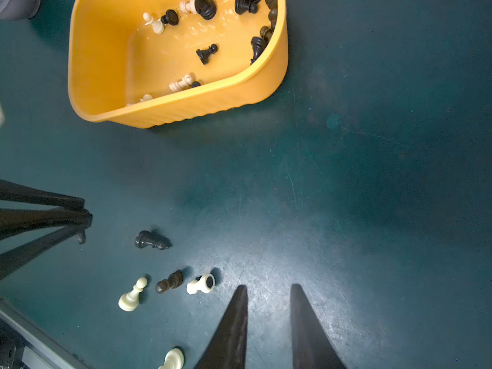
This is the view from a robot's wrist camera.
If the photo is flipped horizontally, on which side of the white pawn seen at [130, 299] would the black pawn seen at [204, 54] appear: left or right?
(a) right (b) left
-> b
If the gripper were directly over the black pawn seen at [204, 54] but should be over the white pawn seen at [130, 299], which way should it shift to correct the error, right or left?
(a) left (b) right
-> a
